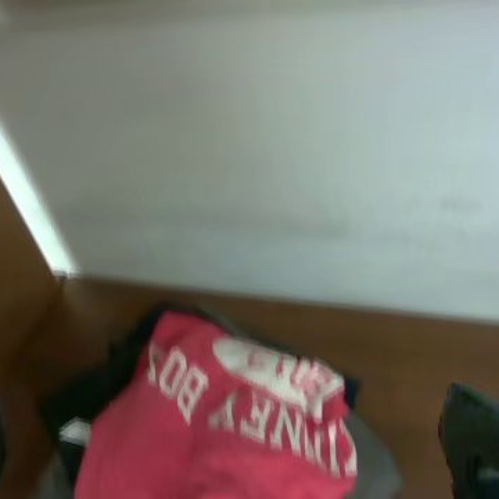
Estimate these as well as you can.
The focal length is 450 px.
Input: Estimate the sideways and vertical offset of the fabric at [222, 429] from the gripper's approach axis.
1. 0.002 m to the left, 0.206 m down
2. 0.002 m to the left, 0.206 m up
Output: 1. 0.002 m to the left, 0.206 m down
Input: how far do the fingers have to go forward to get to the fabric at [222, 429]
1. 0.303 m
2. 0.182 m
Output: 2. 0.182 m
